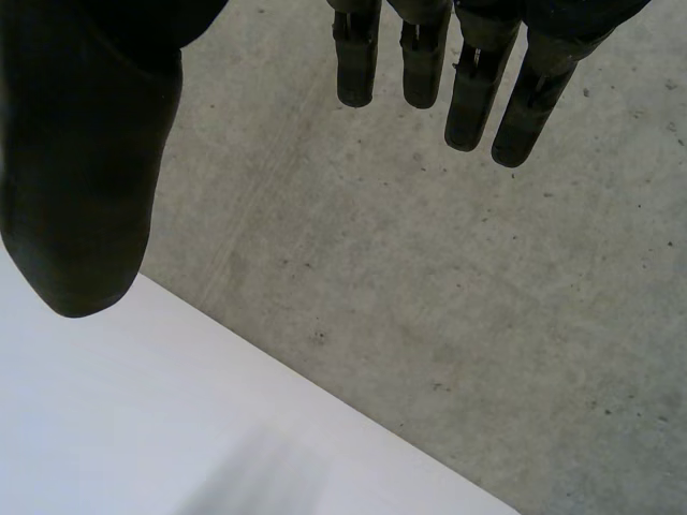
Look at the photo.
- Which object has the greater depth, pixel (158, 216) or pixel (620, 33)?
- pixel (158, 216)
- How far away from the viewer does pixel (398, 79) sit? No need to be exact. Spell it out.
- twenty-five inches
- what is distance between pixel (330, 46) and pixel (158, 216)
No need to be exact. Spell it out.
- sixteen inches
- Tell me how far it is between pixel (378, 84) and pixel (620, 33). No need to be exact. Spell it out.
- thirteen inches
